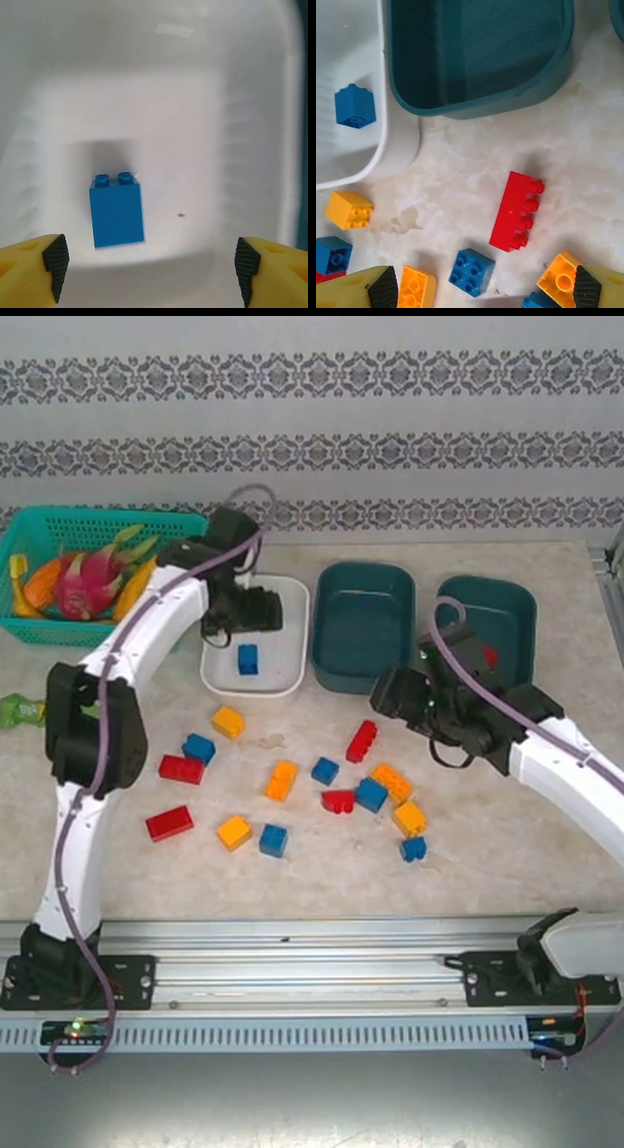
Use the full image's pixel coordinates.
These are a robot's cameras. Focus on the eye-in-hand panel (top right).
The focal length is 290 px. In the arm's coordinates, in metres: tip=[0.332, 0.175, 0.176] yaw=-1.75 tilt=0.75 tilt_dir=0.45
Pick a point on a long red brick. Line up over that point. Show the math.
Long red brick: at (516, 210)
Where the gripper would land: (583, 235)
Offset right in the image ≈ -0.045 m
Offset up in the image ≈ 0.021 m
Image right, in the arm's axes = (cos(yaw), sin(yaw)) = (cos(-1.75), sin(-1.75)) = (-0.178, -0.984)
Image up, in the arm's axes = (-sin(yaw), cos(yaw)) = (0.984, -0.178)
Move = offset right * image right + offset up * image up = -0.045 * (-0.178, -0.984) + 0.021 * (0.984, -0.178) = (0.029, 0.041) m
Target = tip + move = (0.332, 0.175) + (0.029, 0.041) = (0.361, 0.216) m
Length of the move = sqrt(0.029^2 + 0.041^2) = 0.050 m
Lined up before the move (within 0.02 m)? 0.050 >= 0.02, so no
